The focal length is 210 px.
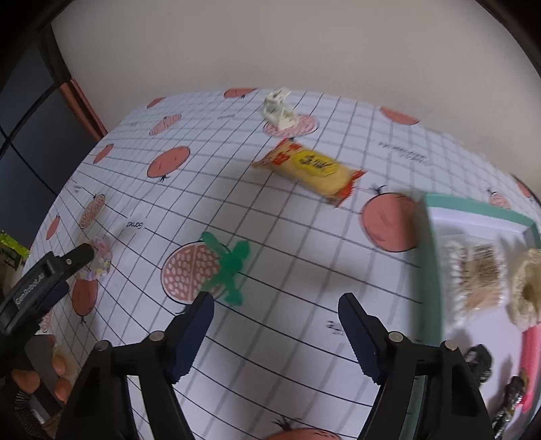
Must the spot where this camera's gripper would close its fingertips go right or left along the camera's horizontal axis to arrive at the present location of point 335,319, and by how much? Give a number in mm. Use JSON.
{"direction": "right", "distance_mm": 43}

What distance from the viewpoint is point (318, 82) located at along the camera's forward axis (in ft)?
0.960

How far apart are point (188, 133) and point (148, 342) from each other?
1.037 feet

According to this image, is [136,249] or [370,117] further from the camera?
[370,117]

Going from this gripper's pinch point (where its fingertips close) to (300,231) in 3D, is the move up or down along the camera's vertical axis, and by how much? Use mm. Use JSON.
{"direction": "up", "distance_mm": 43}

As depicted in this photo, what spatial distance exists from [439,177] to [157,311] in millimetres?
334

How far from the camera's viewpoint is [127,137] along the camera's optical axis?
0.344 m

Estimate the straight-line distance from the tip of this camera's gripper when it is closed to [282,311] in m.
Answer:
0.025

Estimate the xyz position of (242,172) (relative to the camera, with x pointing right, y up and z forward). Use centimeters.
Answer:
(-3.4, 7.2, 21.8)

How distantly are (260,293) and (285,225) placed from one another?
0.204 feet

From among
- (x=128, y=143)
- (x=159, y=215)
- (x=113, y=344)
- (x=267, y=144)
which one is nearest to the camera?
(x=113, y=344)

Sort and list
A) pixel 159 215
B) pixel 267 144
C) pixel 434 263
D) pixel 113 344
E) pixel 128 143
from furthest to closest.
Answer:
pixel 128 143 > pixel 267 144 > pixel 159 215 > pixel 113 344 > pixel 434 263

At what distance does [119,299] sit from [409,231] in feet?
0.968

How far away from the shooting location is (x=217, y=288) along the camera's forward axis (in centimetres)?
16.2

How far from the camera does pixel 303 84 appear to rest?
1.002ft

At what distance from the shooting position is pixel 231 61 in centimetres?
32.7

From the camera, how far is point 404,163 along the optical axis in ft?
0.646

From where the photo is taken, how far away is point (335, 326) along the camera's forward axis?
0.448ft

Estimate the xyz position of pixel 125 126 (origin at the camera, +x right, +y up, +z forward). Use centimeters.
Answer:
(-39.6, 29.9, 38.9)

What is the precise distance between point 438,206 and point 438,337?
0.114 meters

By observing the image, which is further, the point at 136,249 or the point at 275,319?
the point at 136,249

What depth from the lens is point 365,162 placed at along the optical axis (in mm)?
203

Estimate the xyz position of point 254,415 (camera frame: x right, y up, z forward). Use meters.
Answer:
(-0.014, -0.130, 0.112)

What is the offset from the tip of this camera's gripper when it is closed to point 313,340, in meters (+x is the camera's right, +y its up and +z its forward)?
(0.027, -0.036, 0.005)

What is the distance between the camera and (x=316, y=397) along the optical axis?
0.114 metres

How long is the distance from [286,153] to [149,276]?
0.179m

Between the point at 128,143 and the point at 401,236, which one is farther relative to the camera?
the point at 128,143
